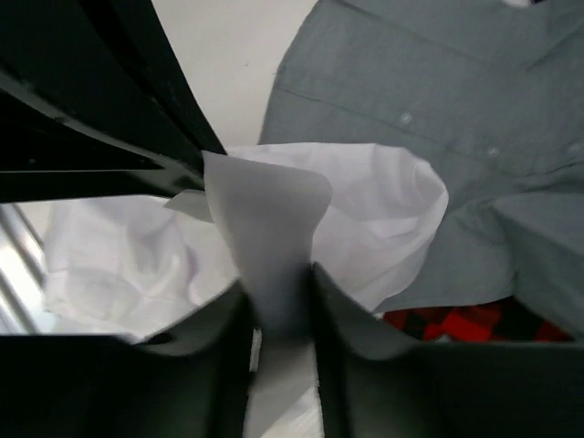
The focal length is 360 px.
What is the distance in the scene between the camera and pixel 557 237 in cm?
22.5

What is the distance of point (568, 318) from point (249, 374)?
239 mm

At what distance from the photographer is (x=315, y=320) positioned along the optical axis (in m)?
0.123

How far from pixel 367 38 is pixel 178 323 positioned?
39.8 cm

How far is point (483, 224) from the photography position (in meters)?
0.304

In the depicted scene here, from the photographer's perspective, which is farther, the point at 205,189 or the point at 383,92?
the point at 383,92

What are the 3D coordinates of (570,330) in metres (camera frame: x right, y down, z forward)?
(0.199, 0.078, 0.253)

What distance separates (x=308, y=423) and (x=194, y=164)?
30.4 cm

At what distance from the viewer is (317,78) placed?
38.4 centimetres

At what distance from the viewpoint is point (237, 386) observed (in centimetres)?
9.0

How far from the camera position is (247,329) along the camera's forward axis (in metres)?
0.107

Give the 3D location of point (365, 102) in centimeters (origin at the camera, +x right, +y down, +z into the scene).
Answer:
(7.7, -12.5, 37.5)

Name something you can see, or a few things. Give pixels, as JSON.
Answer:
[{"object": "shirt", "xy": [268, 210]}]

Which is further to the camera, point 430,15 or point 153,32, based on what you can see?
point 430,15

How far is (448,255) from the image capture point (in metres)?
0.324

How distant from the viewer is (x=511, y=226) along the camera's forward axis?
0.269 meters

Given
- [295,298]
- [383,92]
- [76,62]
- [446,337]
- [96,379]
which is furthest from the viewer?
[383,92]

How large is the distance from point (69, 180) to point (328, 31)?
36.9 cm
